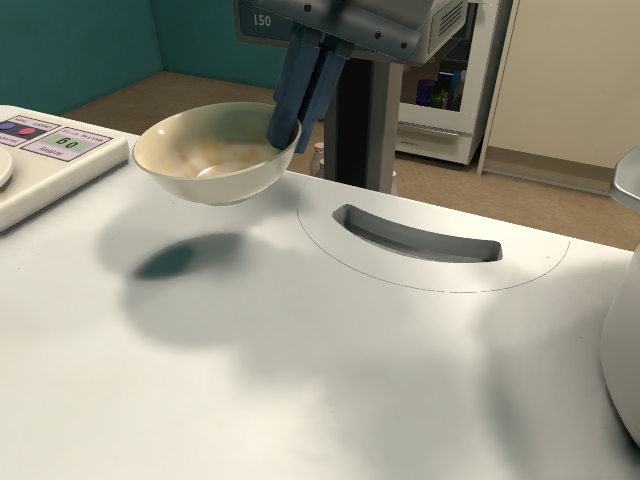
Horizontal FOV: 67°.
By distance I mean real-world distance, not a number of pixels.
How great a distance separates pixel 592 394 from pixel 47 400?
30.1 centimetres

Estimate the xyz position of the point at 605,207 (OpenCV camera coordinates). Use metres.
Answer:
(1.167, -0.133, 1.970)

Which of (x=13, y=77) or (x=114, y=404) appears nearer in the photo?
(x=114, y=404)

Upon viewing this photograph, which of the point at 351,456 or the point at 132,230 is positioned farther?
the point at 132,230

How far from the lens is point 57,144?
1.520 feet

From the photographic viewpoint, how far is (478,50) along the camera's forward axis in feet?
6.162

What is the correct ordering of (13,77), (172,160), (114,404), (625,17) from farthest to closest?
(13,77), (625,17), (172,160), (114,404)

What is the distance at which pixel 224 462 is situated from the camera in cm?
23.7

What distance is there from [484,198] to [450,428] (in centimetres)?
190.6

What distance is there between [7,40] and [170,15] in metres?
1.047

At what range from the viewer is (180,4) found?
305.9 cm

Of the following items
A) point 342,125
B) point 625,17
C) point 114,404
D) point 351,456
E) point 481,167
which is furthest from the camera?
point 481,167

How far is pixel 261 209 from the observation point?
418 millimetres

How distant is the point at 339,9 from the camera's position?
289 millimetres

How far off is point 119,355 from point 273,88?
299.8 centimetres

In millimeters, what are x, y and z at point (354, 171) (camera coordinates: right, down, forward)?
(88, -175, 1230)

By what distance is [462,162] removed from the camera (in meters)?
2.170

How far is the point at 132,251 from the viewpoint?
0.372m

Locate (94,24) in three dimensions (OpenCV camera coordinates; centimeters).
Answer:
(-132.1, -126.3, 282.3)

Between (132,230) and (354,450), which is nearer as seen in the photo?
(354,450)

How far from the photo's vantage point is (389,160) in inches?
48.81

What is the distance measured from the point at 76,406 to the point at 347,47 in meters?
0.268

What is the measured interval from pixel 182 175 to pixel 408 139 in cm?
198.4
